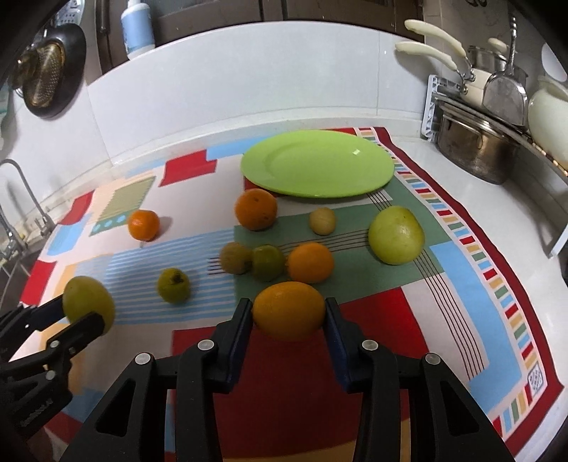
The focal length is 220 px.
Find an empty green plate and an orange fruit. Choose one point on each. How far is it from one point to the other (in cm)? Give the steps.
Empty green plate: at (315, 161), depth ≈ 30.7 cm
Orange fruit: at (288, 309), depth ≈ 10.2 cm
Gap across the image ≈ 15.9 cm
Depth gap = 30.7 − 10.2 = 20.5 cm
Distance = √(gap across the image² + depth gap²) = √(15.9² + 20.5²) = 25.9 cm
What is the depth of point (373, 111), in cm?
37.8
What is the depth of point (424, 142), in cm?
39.3
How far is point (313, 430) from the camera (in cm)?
9.7
